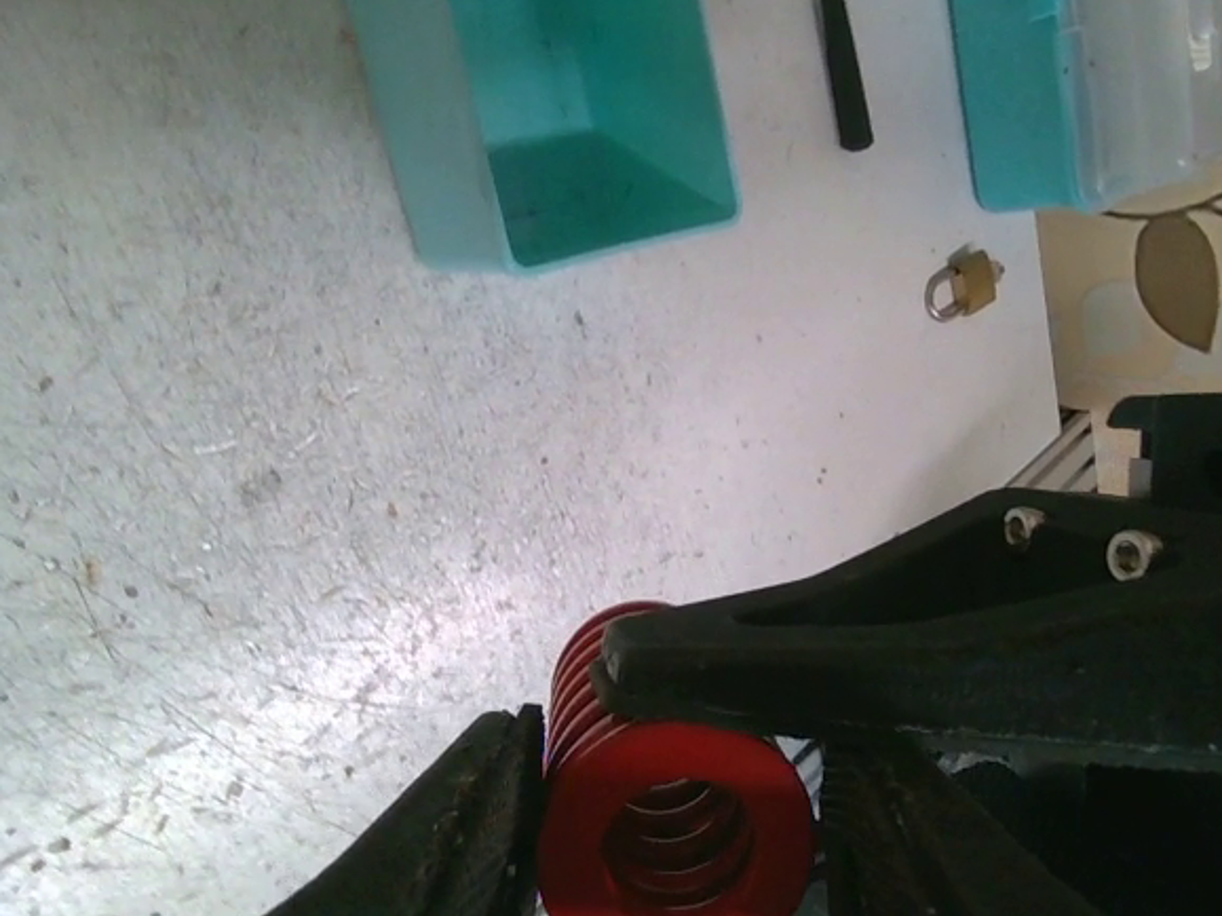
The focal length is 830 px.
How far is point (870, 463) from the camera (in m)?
0.504
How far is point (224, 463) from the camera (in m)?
0.267
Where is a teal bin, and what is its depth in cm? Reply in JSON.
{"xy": [545, 100], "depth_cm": 33.4}
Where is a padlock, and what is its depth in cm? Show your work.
Pixel: (974, 275)
Opposite edges: (950, 264), (979, 311)
Span in pixels = √((979 − 950)² + (311 − 264)²) = 55 px
True span ≈ 3.7 cm
Distance from the camera = focal length × true span / span in pixels = 830 × 3.7 / 55 = 55.8 cm
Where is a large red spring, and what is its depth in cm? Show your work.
Pixel: (678, 849)
Opposite edges: (549, 784), (800, 784)
Span in pixels = 800 − 549 = 251 px
True span ≈ 2.8 cm
Distance from the camera = focal length × true span / span in pixels = 830 × 2.8 / 251 = 9.3 cm
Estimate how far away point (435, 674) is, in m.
0.322
